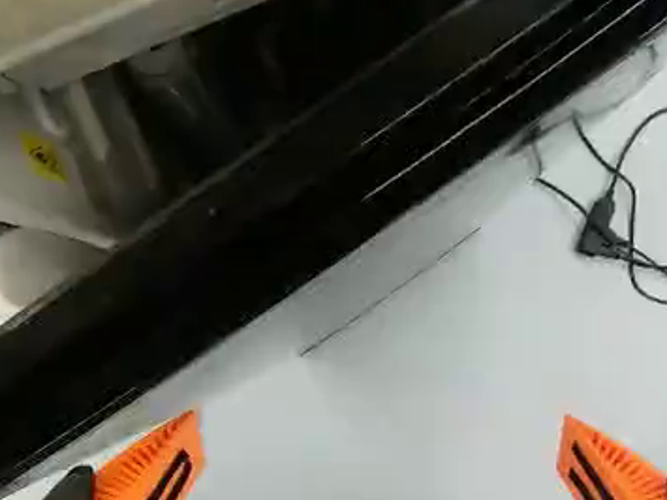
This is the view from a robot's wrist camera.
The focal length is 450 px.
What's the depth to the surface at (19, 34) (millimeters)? Approximately 168 mm.
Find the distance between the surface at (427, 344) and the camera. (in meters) Approximately 0.897 m.
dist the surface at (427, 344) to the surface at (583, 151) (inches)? Approximately 20.6 in.
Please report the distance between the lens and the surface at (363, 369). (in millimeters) Approximately 891 mm.
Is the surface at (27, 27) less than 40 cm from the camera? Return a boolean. True
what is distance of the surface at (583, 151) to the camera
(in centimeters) Approximately 94.6 cm.
